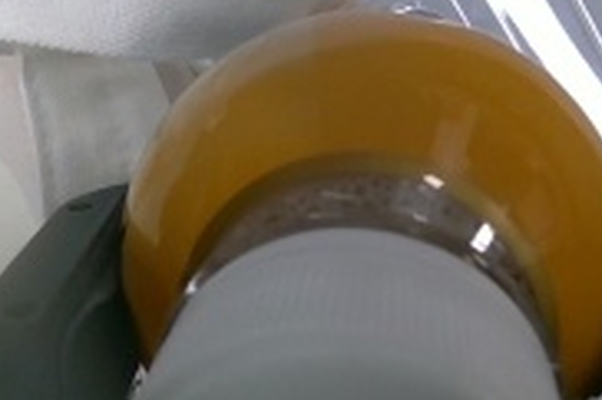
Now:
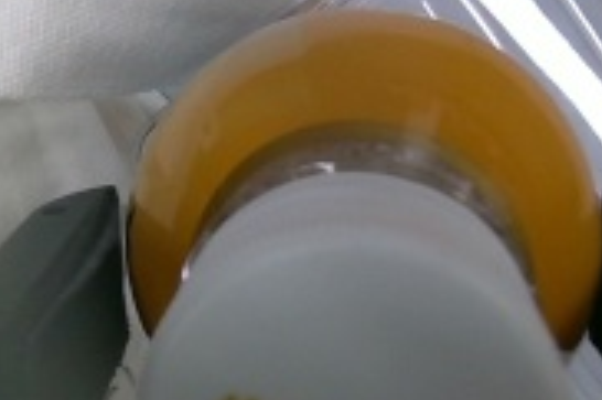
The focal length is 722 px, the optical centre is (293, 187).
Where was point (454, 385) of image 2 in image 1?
moved
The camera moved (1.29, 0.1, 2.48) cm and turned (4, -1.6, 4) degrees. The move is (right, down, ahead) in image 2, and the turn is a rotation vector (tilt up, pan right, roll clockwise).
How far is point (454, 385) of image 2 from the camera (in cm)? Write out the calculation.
Same point in image 1: it moved, so can't triangulate
Depth by eye ≈ 5.7 cm
